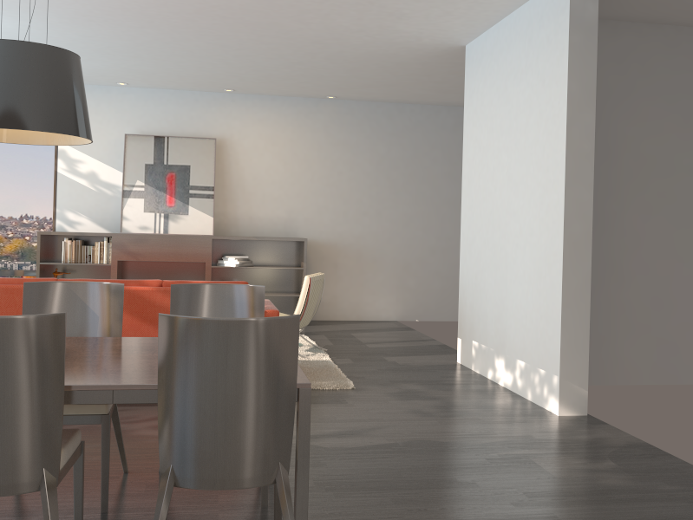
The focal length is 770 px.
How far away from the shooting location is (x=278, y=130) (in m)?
10.7

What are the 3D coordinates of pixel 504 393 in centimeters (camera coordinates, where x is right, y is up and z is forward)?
(127, -107, 621)

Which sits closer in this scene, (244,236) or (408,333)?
(408,333)

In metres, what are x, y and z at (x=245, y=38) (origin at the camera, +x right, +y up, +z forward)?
(-1.00, 2.19, 7.53)

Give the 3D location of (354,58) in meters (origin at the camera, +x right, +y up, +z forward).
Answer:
(0.08, 2.19, 8.27)

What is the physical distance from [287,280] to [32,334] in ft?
27.1

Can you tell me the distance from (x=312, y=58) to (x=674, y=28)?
3648 mm

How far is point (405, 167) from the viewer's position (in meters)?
11.1

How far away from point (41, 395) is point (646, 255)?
5.55 m

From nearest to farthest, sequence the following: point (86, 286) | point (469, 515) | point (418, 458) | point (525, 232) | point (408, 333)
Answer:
point (469, 515), point (86, 286), point (418, 458), point (525, 232), point (408, 333)

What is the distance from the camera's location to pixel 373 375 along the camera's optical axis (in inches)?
268

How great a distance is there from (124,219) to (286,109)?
269 centimetres

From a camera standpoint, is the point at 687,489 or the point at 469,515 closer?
the point at 469,515

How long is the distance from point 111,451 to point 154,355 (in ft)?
4.45

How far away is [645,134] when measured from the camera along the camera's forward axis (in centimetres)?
664

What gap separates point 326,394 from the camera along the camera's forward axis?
19.6 feet

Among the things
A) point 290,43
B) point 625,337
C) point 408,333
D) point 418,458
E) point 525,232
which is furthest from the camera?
point 408,333

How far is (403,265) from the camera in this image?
36.5ft

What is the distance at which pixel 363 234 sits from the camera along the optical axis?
11.0 metres

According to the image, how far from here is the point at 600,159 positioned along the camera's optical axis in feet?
21.6

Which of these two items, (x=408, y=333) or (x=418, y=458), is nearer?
(x=418, y=458)

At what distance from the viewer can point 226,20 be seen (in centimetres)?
689

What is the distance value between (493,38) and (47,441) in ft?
18.1
